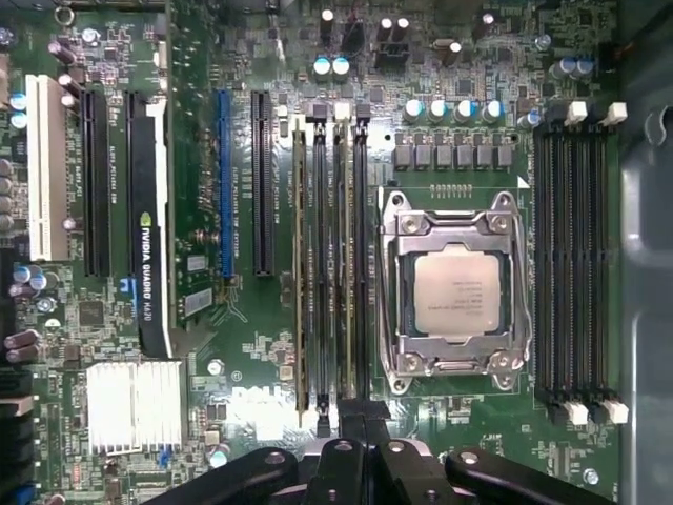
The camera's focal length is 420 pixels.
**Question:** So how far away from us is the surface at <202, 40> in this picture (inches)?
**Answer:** About 7 inches

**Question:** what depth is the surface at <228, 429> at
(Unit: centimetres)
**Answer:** About 21 centimetres

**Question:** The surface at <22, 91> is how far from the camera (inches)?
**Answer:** About 8 inches

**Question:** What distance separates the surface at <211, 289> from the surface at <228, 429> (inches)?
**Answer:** About 3 inches

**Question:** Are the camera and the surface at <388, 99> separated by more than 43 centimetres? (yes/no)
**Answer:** No

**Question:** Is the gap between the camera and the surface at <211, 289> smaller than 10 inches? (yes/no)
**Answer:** Yes

